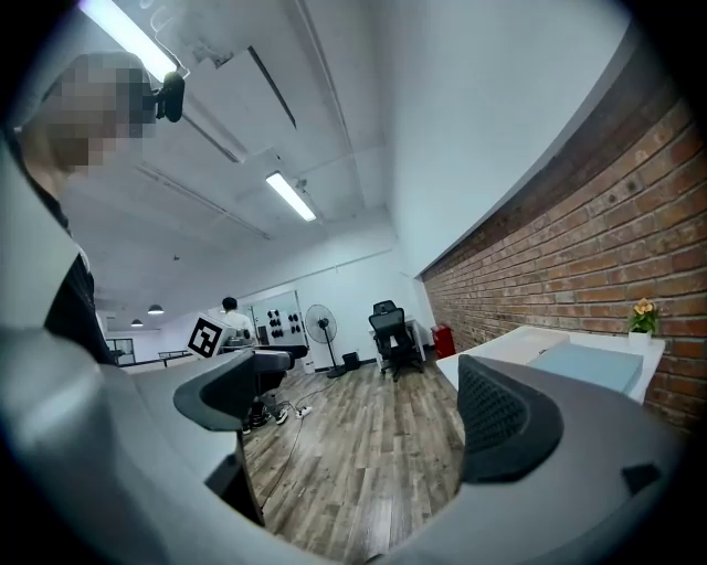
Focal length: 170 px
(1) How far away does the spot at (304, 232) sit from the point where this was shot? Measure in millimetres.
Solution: roughly 3822mm
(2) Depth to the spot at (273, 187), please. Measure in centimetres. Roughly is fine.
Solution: roughly 195cm
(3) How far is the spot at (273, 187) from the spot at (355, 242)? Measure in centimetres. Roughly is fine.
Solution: roughly 199cm
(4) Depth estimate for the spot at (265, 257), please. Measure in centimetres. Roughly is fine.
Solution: roughly 395cm
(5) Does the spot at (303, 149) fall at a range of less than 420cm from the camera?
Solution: yes
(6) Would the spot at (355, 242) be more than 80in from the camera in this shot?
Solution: yes
